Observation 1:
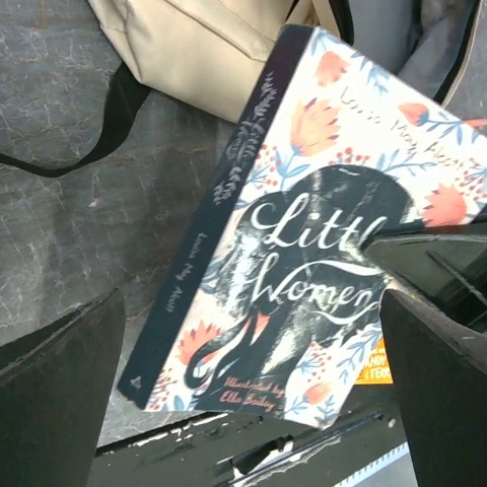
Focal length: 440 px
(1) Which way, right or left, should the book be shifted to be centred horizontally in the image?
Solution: left
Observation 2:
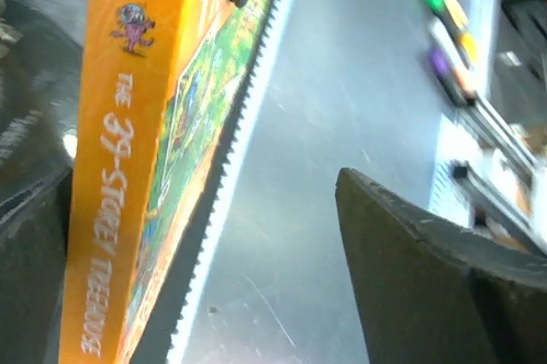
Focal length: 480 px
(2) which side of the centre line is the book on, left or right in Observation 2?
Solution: left
